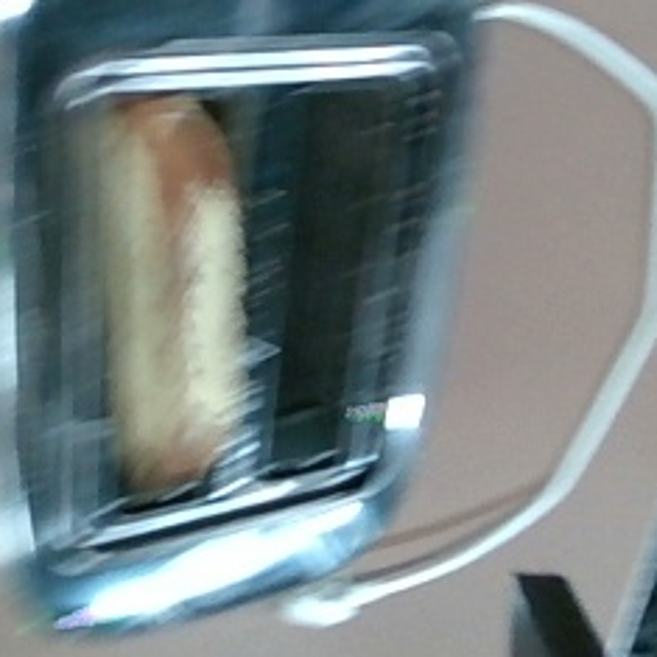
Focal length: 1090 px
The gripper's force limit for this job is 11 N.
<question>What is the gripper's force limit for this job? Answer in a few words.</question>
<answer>11 N</answer>
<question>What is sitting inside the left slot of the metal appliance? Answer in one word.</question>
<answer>Bread</answer>
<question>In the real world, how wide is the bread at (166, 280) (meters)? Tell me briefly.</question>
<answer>Width-wise, the bread at (166, 280) comes in at 0.039 meters.</answer>
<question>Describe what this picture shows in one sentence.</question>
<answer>A blurry view from above of a shiny two-slot toaster with bread in one slot, the other slot empty, and a white cord looping beside it on a pinkish-brown surface.</answer>
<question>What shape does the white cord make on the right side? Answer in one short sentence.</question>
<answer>It bends in a wide curved loop.</answer>
